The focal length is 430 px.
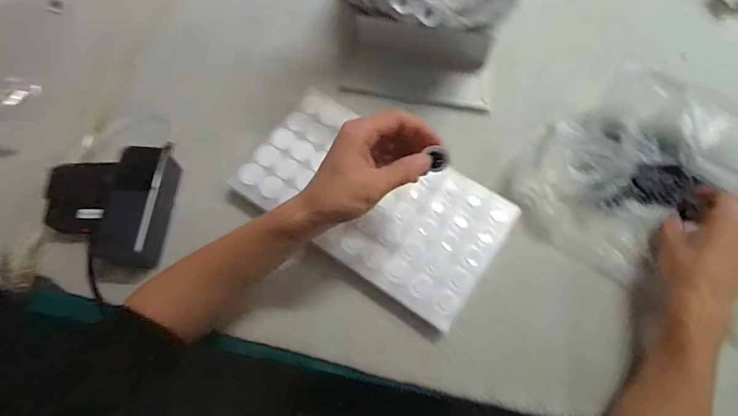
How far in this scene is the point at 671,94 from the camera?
1.574 feet

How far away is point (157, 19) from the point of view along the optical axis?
61.7cm

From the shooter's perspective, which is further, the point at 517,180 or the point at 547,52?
the point at 547,52

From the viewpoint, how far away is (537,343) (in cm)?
44.4

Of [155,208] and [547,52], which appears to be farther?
[547,52]

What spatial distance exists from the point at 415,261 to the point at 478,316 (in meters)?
0.090

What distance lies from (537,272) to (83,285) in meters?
0.489

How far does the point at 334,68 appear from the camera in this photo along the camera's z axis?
60.0 cm

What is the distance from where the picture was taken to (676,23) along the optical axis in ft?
1.976

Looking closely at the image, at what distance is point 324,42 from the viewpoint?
62.6 centimetres

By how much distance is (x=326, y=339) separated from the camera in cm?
45.7

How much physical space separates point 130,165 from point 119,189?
0.029m

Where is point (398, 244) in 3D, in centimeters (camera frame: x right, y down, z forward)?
(3.3, 3.9, 46.8)

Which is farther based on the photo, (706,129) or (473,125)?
(473,125)

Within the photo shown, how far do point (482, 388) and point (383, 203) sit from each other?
0.715 ft

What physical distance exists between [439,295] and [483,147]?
0.214 meters

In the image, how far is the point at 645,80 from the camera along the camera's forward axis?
507mm

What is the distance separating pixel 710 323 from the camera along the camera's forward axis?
37.9 centimetres

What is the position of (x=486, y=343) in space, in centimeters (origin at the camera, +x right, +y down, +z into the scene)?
(12.4, 14.3, 45.1)

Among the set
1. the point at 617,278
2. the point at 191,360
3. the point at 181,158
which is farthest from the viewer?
the point at 181,158

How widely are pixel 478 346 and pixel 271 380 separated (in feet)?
0.707

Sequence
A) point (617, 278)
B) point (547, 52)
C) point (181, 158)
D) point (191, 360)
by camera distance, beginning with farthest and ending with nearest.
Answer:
point (547, 52), point (181, 158), point (617, 278), point (191, 360)

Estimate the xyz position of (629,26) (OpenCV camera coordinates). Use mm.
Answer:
(375, -262, 616)
